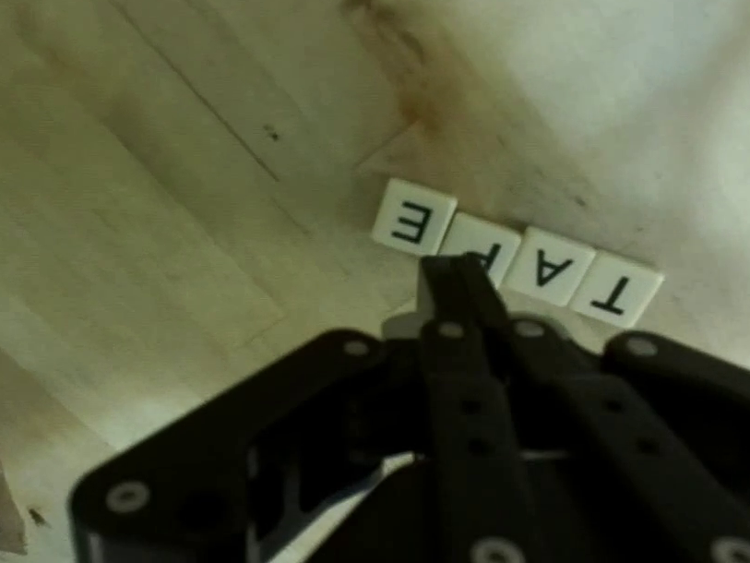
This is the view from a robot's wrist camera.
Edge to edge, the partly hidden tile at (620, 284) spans 1.9cm.
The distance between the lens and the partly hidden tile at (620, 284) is 18.1cm.
